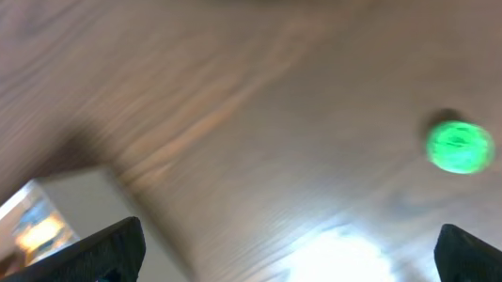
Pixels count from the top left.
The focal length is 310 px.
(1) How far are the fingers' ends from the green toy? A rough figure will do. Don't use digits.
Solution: Two hundred sixty-nine millimetres
